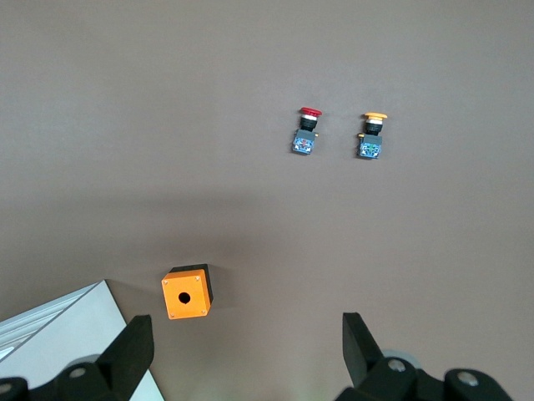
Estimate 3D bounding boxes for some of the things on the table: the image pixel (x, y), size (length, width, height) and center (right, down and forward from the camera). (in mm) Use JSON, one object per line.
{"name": "small blue electronic component", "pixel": [304, 141], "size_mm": [78, 36, 28], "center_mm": [69, -123, 574]}

